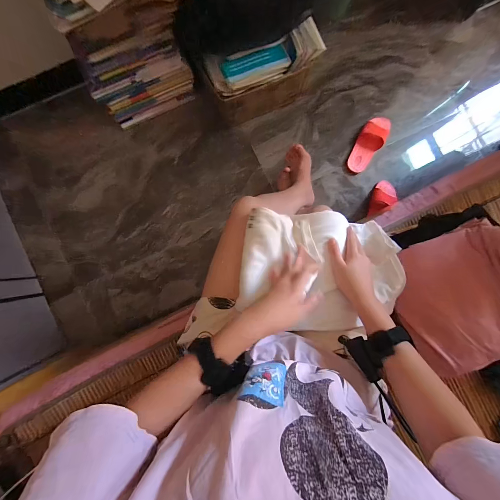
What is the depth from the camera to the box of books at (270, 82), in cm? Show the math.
Opposite edges: (214, 94), (326, 48)
Physical span across the view ≈ 40.6 cm
Span in pixels = √((326 − 214)² + (94 − 48)²) = 121 px
Focal length ≈ 260 px
Distance = focal length × physical span ÷ span in pixels = 260 × 40.6 ÷ 121 = 87.2 cm
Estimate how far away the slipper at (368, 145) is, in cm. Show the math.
Opposite edges: (383, 117), (353, 173)
Physical span across the view ≈ 24.0 cm
Span in pixels = √((383 − 353)² + (173 − 117)²) = 64 px
Distance = focal length × physical span ÷ span in pixels = 260 × 24.0 ÷ 64 = 97.5 cm
